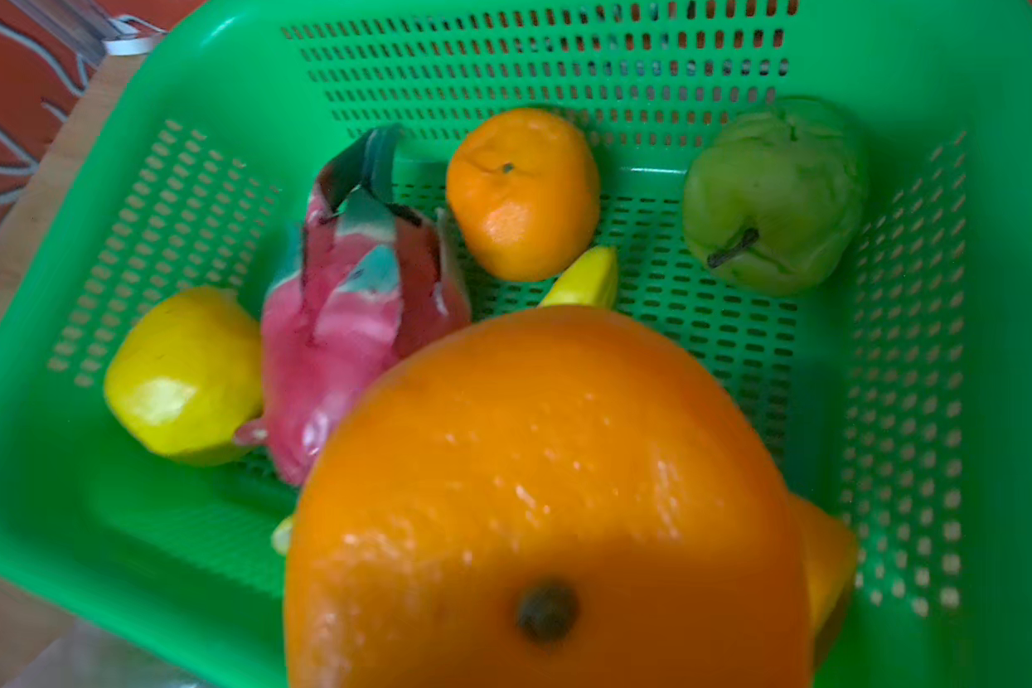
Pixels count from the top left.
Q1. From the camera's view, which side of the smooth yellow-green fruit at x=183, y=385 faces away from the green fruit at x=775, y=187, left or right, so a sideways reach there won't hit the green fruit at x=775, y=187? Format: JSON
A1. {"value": "left"}

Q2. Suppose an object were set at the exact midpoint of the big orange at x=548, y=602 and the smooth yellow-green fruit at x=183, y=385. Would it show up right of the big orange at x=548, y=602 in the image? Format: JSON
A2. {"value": "no"}

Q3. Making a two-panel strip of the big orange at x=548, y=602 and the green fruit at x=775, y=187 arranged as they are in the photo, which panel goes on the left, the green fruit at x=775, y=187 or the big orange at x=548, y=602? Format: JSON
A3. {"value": "the big orange"}

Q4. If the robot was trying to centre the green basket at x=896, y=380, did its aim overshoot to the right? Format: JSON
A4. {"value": "no"}

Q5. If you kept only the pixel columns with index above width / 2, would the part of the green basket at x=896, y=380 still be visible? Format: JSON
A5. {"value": "yes"}

